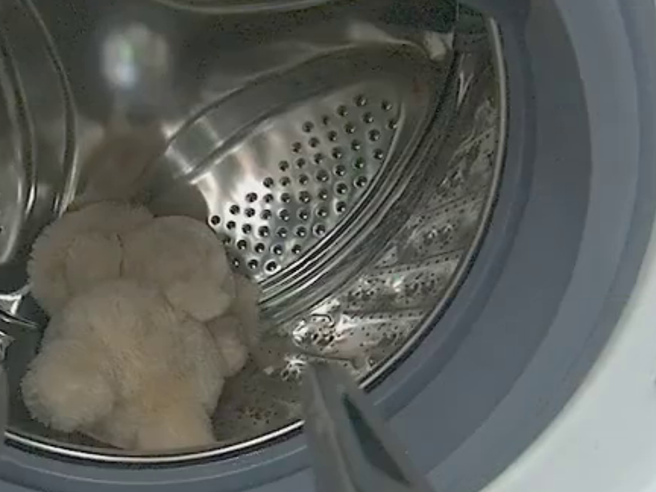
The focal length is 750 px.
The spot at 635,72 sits 10.2 inches from the camera.
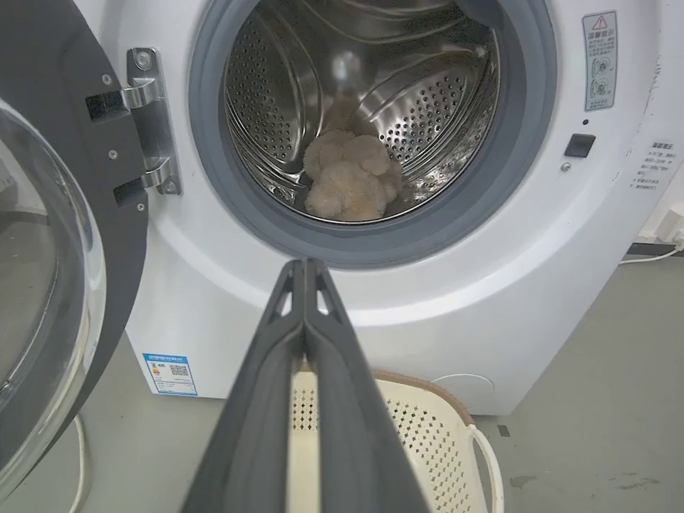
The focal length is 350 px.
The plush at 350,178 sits 24.0 inches from the camera.
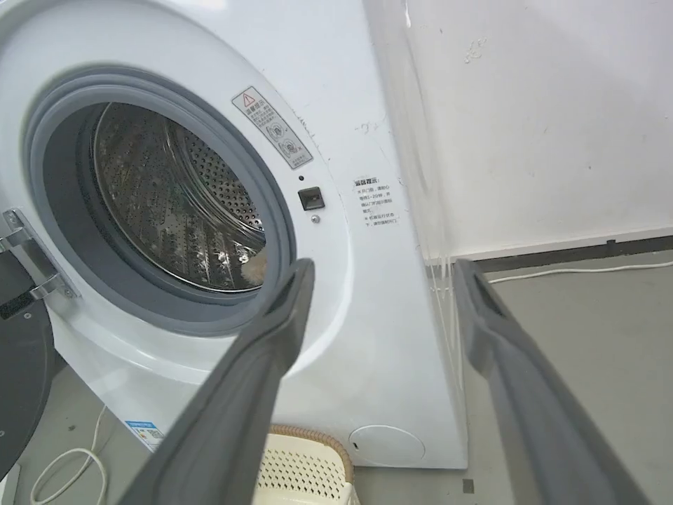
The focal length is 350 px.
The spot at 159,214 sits 22.0 inches from the camera.
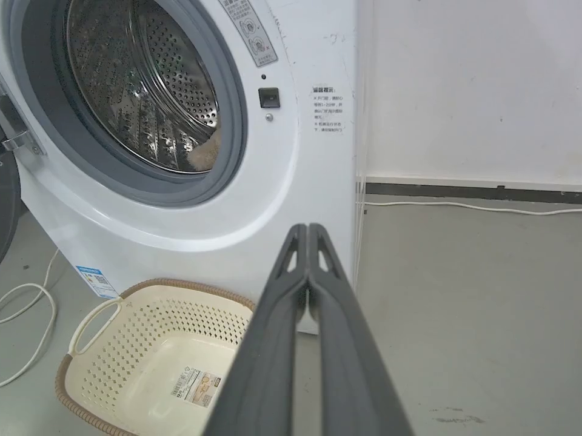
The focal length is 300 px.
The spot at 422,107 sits 30.0 inches from the camera.
